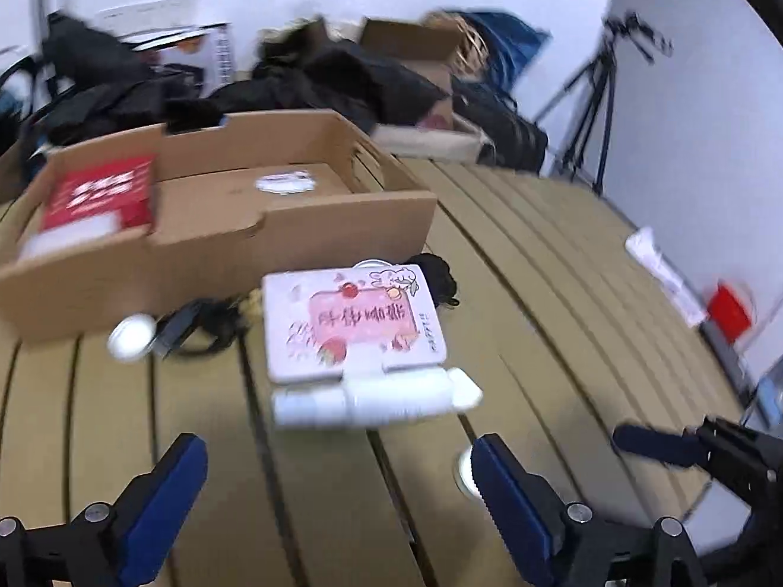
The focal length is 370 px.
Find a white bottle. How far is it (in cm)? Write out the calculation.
Pixel: (371, 402)
Opposite edges: (373, 374), (381, 425)
Apparent size = √((381 − 373)² + (425 − 374)²) = 52 px
Actual size ≈ 2.7 cm
Depth = focal length × actual size / apparent size = 370 × 2.7 / 52 = 19.2 cm
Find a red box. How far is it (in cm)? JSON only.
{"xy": [100, 193], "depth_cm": 25.8}
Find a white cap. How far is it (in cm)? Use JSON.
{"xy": [131, 337], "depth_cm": 20.1}
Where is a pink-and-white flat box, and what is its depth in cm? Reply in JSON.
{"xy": [352, 324], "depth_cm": 21.1}
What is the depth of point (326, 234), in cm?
22.5
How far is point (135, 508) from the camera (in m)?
0.070
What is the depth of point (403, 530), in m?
0.162
